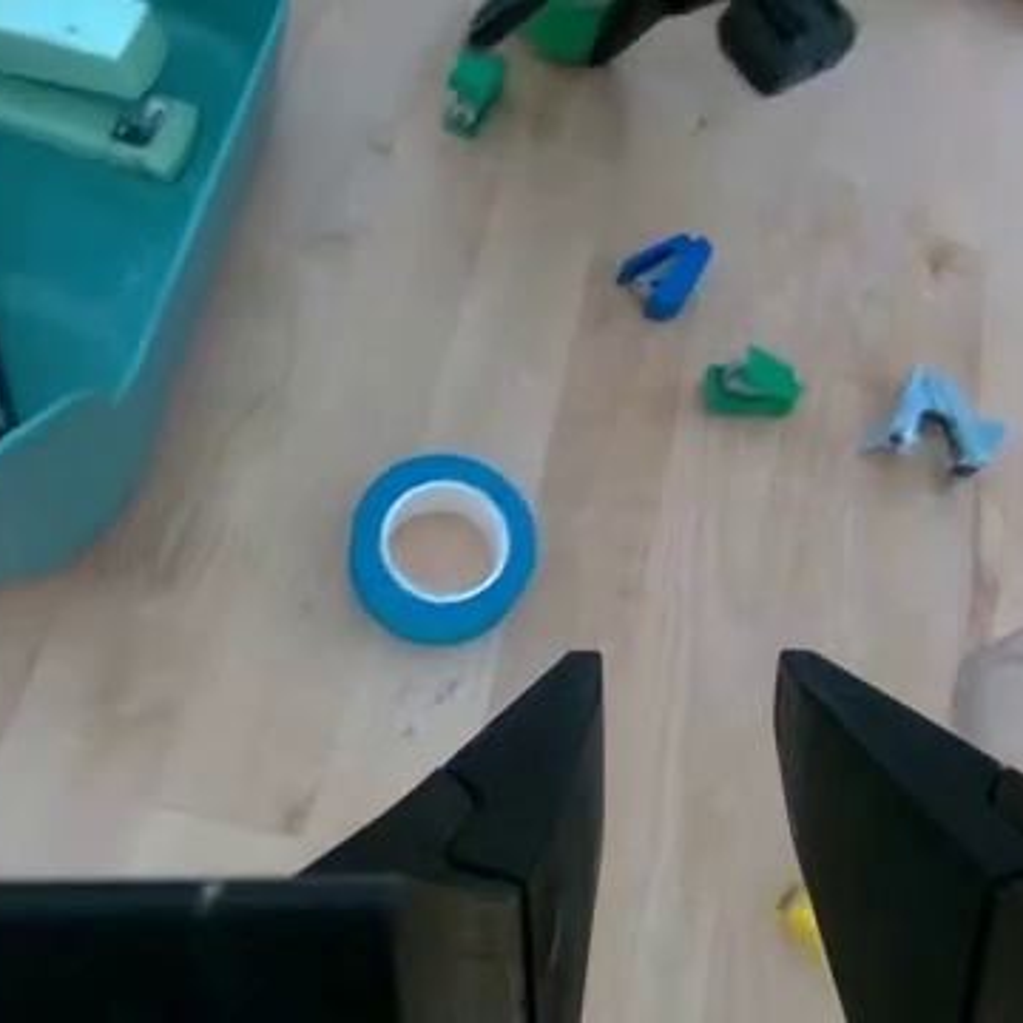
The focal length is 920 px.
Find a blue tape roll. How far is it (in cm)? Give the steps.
Pixel: (433, 484)
Endpoints: (443, 456), (443, 643)
Apparent size = 643 - 456 = 187 px
Actual size ≈ 6.4 cm
Depth = focal length · actual size / apparent size = 920 · 6.4 / 187 = 31.5 cm
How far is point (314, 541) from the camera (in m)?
0.32
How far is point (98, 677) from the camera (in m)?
0.29
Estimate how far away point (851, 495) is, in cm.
38.5
